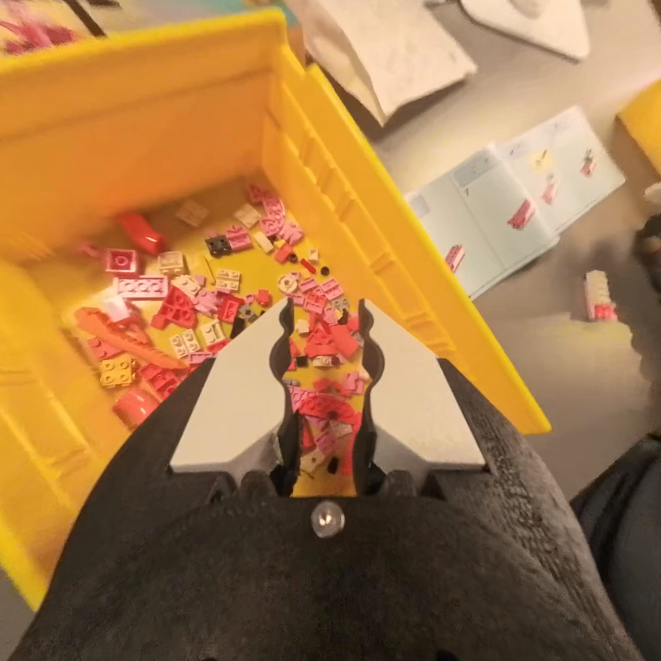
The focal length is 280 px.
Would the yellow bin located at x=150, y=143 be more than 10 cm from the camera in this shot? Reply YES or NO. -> YES
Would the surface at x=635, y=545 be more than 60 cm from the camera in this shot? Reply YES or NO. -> NO
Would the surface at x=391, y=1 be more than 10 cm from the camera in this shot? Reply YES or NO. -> YES
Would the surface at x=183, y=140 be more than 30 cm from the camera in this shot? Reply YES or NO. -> NO
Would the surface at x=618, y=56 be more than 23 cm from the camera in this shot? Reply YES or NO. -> YES
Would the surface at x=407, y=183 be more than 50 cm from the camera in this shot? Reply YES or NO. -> NO
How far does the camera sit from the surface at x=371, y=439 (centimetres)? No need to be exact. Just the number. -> 7
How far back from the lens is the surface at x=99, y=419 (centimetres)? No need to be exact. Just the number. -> 16
